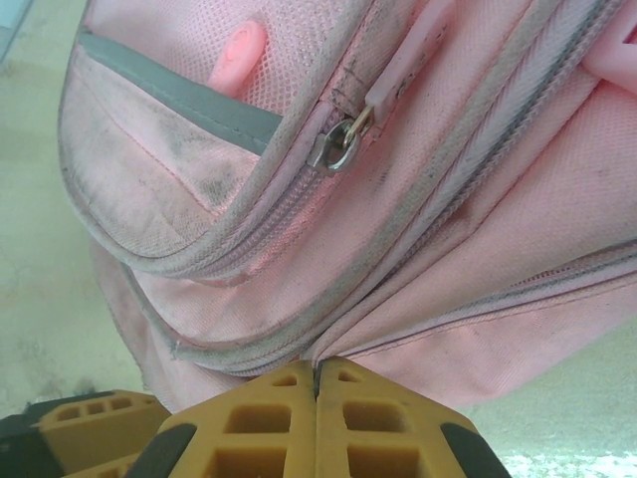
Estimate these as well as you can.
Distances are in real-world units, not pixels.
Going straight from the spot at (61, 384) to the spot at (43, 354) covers 0.06 m.
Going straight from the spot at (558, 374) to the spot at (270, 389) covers 0.14 m.
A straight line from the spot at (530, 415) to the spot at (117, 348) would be 0.35 m long.
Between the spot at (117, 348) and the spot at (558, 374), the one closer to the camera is the spot at (558, 374).
